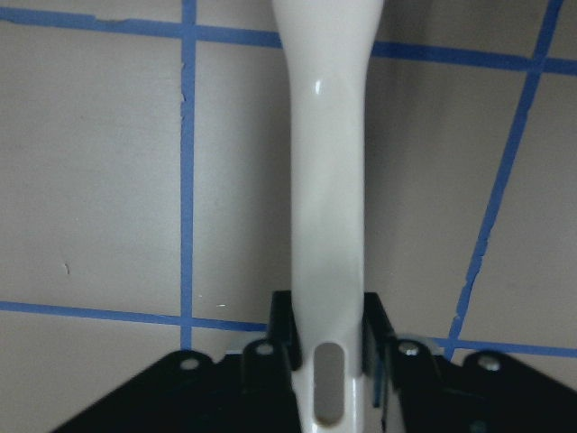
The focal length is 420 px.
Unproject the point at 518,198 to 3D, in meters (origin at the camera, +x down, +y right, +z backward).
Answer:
(-0.013, 0.174, -0.328)

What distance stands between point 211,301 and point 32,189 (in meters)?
0.169

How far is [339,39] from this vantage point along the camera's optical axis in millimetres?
128

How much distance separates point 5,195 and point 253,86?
0.219 metres

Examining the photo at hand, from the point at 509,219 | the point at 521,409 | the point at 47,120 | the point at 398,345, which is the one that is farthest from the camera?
the point at 509,219

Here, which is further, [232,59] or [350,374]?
[232,59]

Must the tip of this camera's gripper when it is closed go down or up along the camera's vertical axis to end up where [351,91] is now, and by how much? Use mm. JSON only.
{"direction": "up", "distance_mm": 77}

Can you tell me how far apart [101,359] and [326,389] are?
1.085 feet

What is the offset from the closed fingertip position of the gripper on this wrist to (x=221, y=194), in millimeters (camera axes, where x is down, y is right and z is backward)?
(-55, -70, -174)

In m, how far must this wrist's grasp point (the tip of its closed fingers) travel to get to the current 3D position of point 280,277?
0.203

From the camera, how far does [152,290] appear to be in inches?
14.46

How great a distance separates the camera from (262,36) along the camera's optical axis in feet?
0.946

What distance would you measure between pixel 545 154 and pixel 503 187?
37mm

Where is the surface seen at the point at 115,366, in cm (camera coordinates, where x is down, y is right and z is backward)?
(14.4, -17.1, -40.0)

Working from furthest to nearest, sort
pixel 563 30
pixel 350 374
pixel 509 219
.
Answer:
pixel 509 219, pixel 563 30, pixel 350 374

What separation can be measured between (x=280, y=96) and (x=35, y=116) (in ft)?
0.600

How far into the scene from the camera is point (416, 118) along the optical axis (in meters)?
0.307

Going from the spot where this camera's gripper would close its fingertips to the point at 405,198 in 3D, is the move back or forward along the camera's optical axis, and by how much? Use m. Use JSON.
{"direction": "forward", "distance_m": 0.171}

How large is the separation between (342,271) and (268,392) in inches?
2.29

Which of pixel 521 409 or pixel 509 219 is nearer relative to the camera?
pixel 521 409

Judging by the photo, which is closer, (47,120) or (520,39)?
(520,39)

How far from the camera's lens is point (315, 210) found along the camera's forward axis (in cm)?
13.4

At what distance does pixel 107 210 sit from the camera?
1.114ft

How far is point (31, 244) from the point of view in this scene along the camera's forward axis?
13.86 inches

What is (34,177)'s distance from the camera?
330 millimetres

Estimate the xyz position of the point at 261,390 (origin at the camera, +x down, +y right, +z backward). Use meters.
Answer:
(0.035, -0.007, -0.085)

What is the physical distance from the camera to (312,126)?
132 mm
